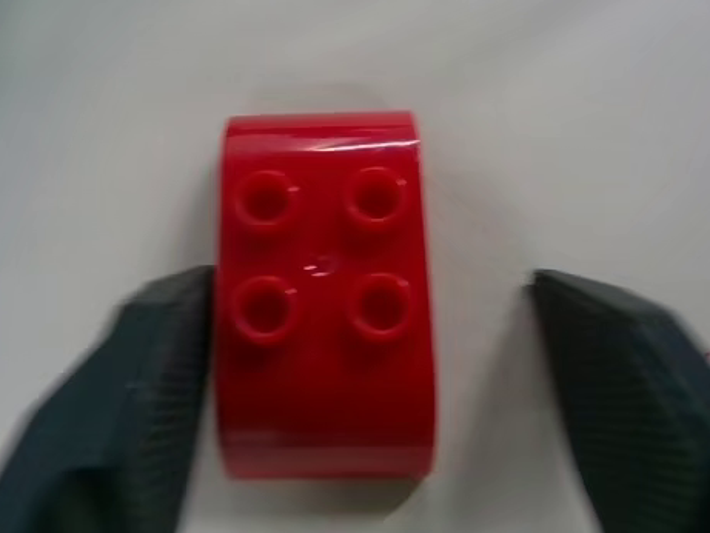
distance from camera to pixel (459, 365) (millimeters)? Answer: Around 106 mm.
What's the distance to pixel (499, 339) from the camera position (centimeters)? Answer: 10.7 cm, roughly.
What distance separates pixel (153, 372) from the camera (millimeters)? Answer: Depth: 70 mm.
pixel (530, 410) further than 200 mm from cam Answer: no
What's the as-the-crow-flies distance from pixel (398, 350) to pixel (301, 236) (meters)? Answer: The distance is about 0.022 m.
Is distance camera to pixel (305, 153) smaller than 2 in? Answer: no
